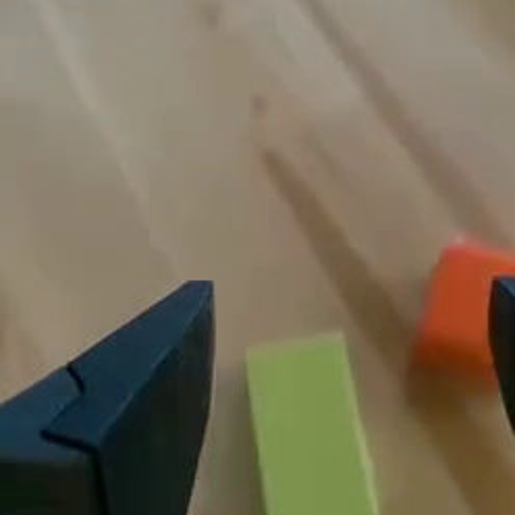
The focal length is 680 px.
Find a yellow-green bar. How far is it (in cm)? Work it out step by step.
Position in the image: (320, 503)
Endpoints: (259, 466), (363, 447)
Apparent span = sqrt((363 - 259)^2 + (466 - 447)^2) = 106 px
Actual span: about 2.8 cm
Distance = focal length * actual span / apparent span = 680 * 2.8 / 106 = 18.0 cm
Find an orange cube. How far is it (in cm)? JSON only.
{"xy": [455, 322], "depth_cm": 17.7}
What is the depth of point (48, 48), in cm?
25.9
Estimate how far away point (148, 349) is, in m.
0.08
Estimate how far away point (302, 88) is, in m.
0.24
